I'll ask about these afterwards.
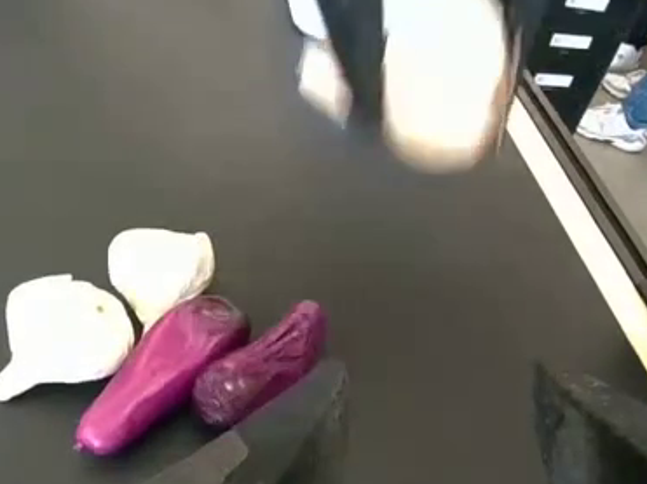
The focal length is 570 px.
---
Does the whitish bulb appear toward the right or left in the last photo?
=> Left
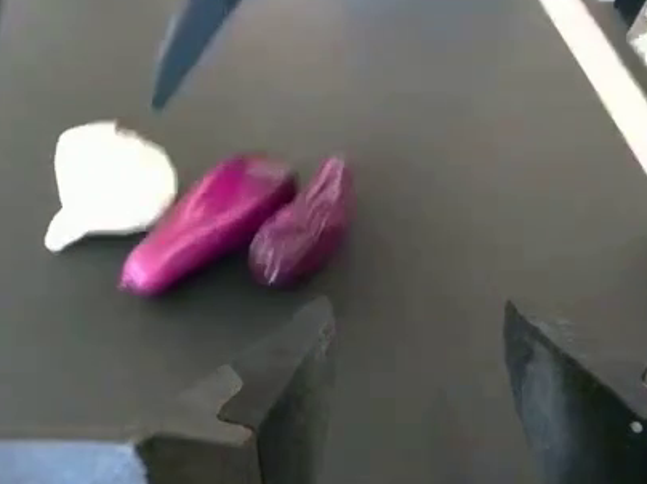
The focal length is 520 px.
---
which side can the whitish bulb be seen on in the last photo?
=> Left
